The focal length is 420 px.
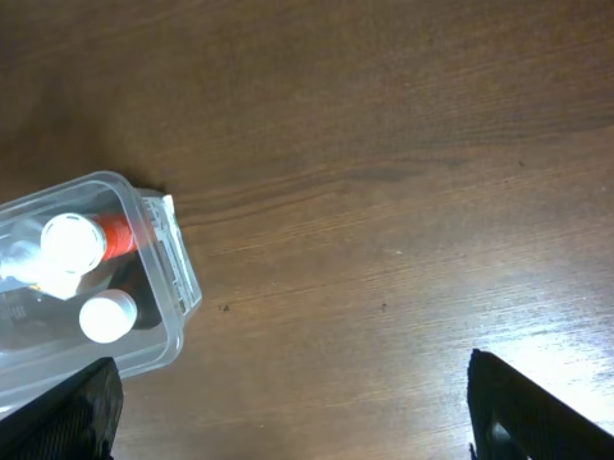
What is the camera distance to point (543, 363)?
35.7 centimetres

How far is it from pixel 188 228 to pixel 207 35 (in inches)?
6.41

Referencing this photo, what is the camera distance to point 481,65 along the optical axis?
33.5 centimetres

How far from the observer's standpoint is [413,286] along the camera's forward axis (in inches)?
13.93

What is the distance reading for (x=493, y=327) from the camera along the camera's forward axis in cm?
35.5

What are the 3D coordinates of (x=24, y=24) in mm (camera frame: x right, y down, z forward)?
(-247, -180, 342)

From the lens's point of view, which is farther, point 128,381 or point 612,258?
point 128,381

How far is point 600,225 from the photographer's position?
344mm

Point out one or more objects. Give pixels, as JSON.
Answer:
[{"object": "container", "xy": [173, 274]}]

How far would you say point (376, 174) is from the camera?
346 mm

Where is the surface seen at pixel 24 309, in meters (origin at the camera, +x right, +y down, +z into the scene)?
(-0.262, 0.075, 0.366)

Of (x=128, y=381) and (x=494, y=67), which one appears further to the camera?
(x=128, y=381)

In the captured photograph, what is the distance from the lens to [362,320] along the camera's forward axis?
35.8 cm

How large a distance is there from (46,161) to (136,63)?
0.391 feet

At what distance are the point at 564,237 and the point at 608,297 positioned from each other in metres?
0.060

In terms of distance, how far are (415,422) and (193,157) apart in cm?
29.8

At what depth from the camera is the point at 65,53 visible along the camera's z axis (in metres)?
0.343
